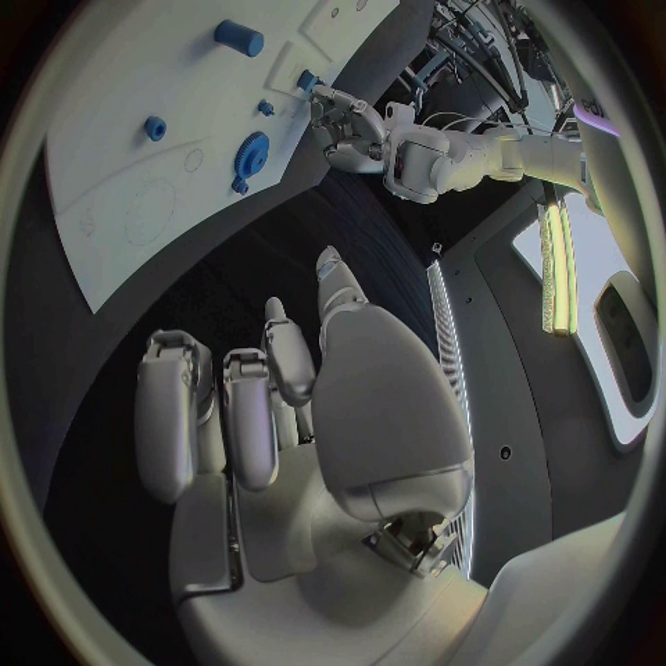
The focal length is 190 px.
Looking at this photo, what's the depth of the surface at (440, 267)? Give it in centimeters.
Approx. 303.2 cm.
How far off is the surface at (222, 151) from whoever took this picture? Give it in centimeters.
Approx. 16.4 cm.
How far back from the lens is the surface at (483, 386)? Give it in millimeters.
Approx. 1506 mm.
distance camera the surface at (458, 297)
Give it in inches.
Approx. 92.6 in.
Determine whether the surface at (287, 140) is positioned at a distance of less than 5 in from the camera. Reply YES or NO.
NO.
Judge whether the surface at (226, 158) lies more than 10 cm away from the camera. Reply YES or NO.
YES.
